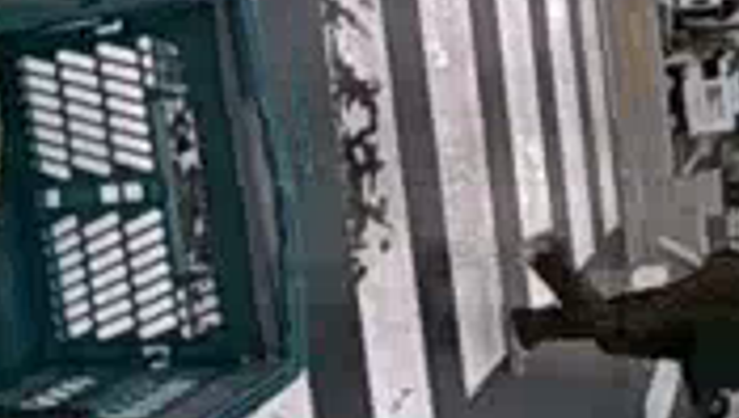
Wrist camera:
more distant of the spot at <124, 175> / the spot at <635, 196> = spot at <635, 196>
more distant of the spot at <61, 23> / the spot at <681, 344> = spot at <681, 344>
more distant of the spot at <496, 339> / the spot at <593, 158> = spot at <593, 158>
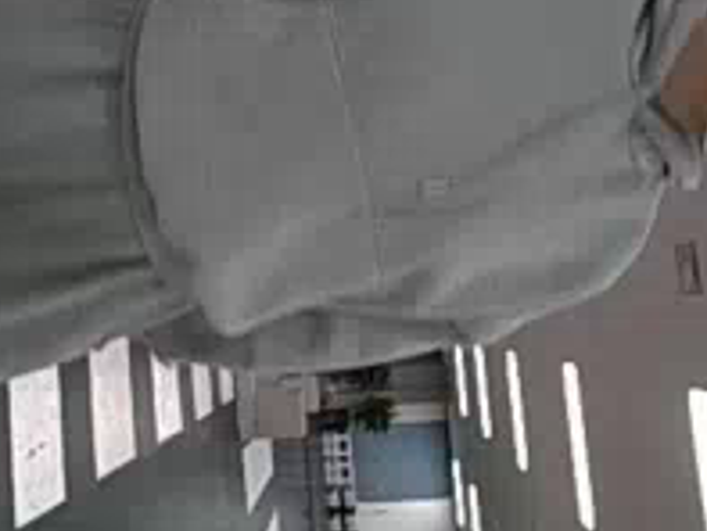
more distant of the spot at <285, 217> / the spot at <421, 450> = spot at <421, 450>
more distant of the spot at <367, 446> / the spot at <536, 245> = spot at <367, 446>
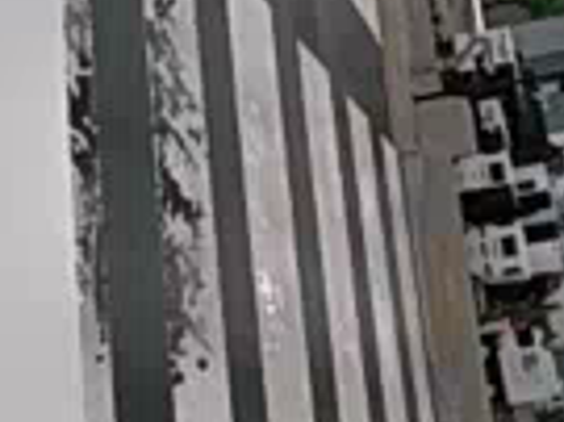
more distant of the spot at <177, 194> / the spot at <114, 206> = spot at <177, 194>
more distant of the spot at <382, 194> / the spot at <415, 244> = spot at <415, 244>
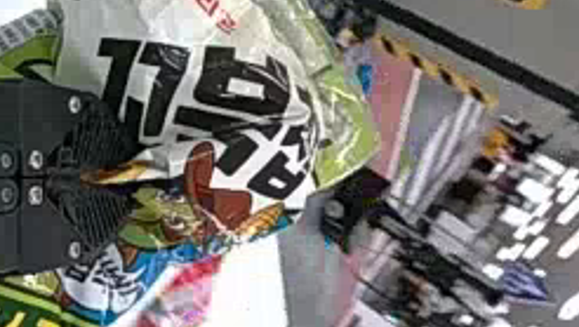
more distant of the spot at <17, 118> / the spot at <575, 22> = spot at <575, 22>
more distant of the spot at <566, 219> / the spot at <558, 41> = spot at <566, 219>
